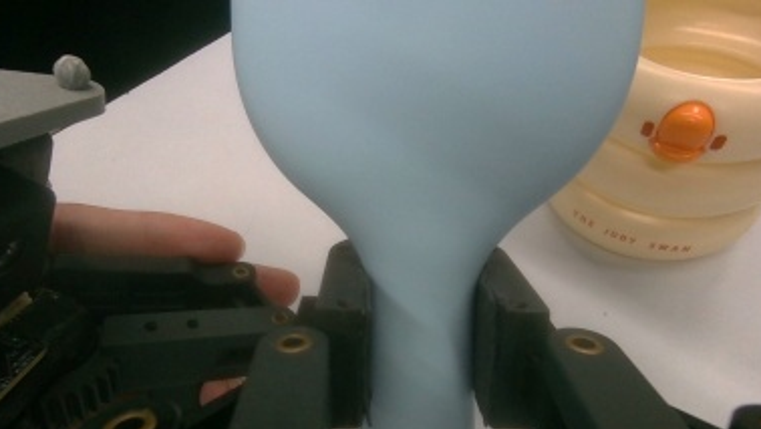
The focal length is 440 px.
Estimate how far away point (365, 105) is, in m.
0.073
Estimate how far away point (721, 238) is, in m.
0.197
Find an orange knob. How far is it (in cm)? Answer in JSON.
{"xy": [687, 125], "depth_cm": 15.1}
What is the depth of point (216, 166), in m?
0.309
